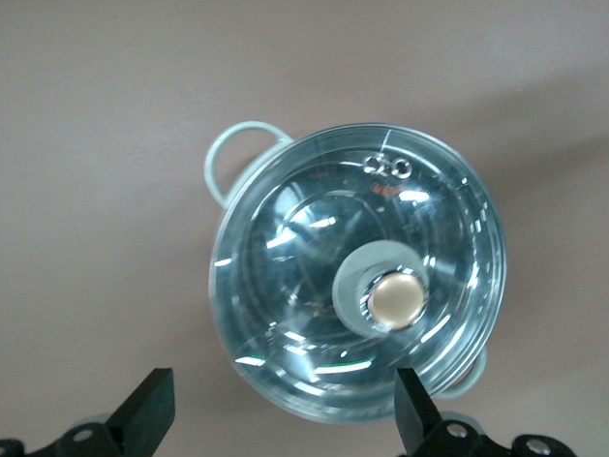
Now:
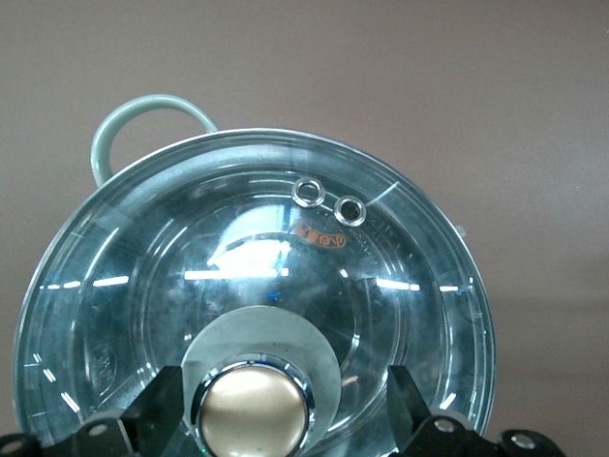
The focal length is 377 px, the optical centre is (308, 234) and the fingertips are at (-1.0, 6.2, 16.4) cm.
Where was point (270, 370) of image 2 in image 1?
[397, 274]
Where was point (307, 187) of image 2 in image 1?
[372, 160]
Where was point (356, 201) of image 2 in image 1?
[404, 161]
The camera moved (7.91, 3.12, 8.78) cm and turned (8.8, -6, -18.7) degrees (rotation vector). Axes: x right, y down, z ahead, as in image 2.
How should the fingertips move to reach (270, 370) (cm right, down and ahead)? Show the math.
Same point in image 1: (397, 274)
Lens distortion: small
Without the rotation = (397, 274) rotated by (-8.8, 6, 18.7) degrees = (415, 370)
Shift in x = 415 - 270 = 145 px
Pixels from centre = 415 - 308 = 107 px
Depth = (focal length × move right - pixels from centre × move ahead) / shift = (377 × 7.91 - 107 × 8.78) / 145 = (2982.07 - 939.46) / 145 = 2042.61 / 145 = 14.1 cm
Right of the camera = (x - centre x) × depth / focal length = (270 - 308) × 14.1 / 377 = -1.4 cm
Down from the camera = (y - centre y) × depth / focal length = (370 - 234) × 14.1 / 377 = 5.1 cm
From the fingertips = (right, down, depth) - fingertips = (-1.4, 5.1, 14.1) - (-1.0, 6.2, 16.4) = (-0.4, -1.1, -2.3) cm
Between the fingers? maybe
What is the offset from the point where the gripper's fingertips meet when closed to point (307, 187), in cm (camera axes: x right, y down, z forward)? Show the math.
Same point in image 1: (372, 160)
Lens distortion: small
Without the rotation = (372, 160) rotated by (-8.8, 6, 18.7) degrees = (423, 248)
Shift in x = 423 - 307 = 116 px
Pixels from centre = 423 - 308 = 115 px
Depth = (focal length × move right - pixels from centre × move ahead) / shift = (377 × 7.91 - 115 × 8.78) / 116 = (2982.07 - 1009.7) / 116 = 1972.37 / 116 = 17.0 cm
Right of the camera = (x - centre x) × depth / focal length = (307 - 308) × 17.0 / 377 = 0.0 cm
Down from the camera = (y - centre y) × depth / focal length = (187 - 234) × 17.0 / 377 = -2.1 cm
From the fingertips = (right, down, depth) - fingertips = (0.0, -2.1, 17.0) - (-1.0, 6.2, 16.4) = (1.0, -8.3, 0.6) cm
Between the fingers? no
